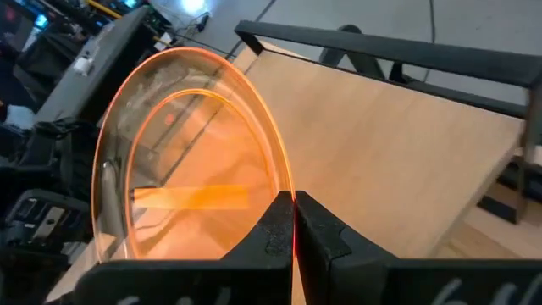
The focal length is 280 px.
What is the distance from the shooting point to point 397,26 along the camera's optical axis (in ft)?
4.560

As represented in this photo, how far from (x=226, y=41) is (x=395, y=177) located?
104.09 inches

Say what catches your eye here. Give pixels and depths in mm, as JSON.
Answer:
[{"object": "plate", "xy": [196, 179], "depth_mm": 165}]

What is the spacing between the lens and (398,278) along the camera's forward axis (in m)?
0.037

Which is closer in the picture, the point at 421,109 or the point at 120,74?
the point at 421,109

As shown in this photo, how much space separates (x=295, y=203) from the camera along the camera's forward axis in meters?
0.094

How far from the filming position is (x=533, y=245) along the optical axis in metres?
0.193

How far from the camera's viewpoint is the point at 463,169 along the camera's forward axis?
109 mm

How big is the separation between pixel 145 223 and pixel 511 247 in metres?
0.259

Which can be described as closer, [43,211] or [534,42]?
[43,211]

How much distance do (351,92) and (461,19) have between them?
1.400m

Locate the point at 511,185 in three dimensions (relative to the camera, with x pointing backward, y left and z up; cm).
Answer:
(-21.2, -18.8, -2.5)

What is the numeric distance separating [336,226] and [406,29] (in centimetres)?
157.4

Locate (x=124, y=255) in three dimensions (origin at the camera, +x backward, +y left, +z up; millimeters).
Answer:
(-171, 90, -63)

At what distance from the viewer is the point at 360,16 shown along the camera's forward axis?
5.254 feet

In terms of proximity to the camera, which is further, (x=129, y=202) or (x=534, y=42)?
(x=534, y=42)

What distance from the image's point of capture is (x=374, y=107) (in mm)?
145

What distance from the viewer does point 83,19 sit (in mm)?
858
